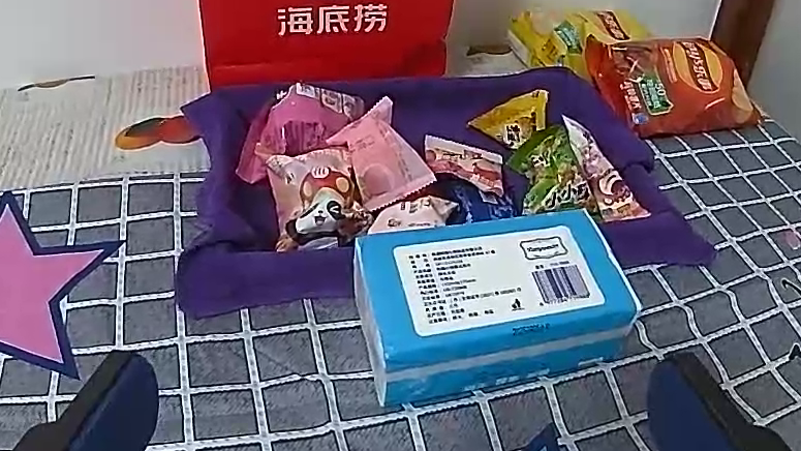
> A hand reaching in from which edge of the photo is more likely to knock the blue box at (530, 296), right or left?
right
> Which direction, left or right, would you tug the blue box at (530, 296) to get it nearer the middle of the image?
left
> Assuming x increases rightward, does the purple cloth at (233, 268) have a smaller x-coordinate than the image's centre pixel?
yes
